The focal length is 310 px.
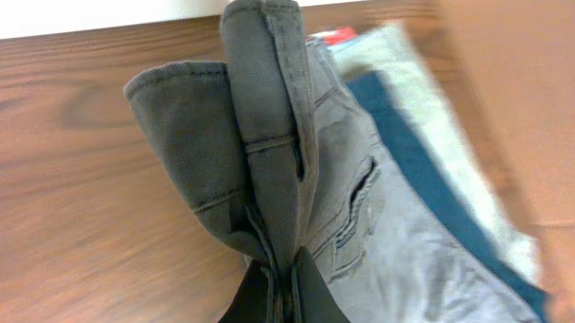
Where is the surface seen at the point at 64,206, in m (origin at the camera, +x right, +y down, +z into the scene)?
(-0.202, 0.041, 0.272)

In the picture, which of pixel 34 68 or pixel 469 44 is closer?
pixel 34 68

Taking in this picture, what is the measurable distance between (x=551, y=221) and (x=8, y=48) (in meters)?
0.721

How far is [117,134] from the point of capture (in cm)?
30.0

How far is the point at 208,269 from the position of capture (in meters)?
0.302

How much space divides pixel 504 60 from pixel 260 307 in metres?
0.539

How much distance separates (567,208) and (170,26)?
59.4 cm

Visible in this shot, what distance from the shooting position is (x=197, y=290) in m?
0.295

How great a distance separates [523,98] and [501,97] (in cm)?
2.8

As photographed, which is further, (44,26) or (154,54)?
(154,54)

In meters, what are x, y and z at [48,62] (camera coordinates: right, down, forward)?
(-0.233, -0.097, 0.292)

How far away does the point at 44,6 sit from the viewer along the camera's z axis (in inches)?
9.89

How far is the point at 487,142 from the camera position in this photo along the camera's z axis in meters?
0.478

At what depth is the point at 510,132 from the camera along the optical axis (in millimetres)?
478

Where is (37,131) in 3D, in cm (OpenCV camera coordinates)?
(-23.1, -2.8, 27.7)

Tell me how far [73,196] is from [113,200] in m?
0.033

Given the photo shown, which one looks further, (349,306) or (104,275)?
(349,306)

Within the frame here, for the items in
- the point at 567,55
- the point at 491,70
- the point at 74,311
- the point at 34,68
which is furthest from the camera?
the point at 491,70

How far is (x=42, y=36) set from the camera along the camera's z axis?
294 mm

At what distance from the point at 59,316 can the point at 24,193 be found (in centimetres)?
11.1

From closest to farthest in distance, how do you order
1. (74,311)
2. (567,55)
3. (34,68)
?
(74,311) < (34,68) < (567,55)

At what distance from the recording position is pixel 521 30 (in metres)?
0.424

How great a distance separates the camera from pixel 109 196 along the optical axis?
0.939ft
